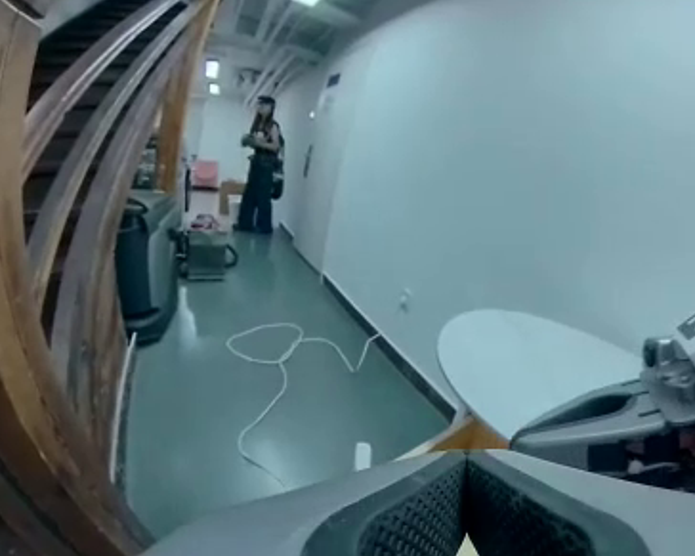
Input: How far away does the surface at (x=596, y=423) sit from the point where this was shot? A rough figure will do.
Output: approx. 12 centimetres
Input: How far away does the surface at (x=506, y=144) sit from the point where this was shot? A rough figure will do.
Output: approx. 96 centimetres
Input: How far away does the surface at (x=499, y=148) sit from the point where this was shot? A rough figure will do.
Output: approx. 99 centimetres
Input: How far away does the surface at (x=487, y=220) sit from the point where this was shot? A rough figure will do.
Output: approx. 104 centimetres
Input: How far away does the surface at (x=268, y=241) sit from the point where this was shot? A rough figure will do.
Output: approx. 359 centimetres
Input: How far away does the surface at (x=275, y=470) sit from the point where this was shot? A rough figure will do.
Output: approx. 97 centimetres
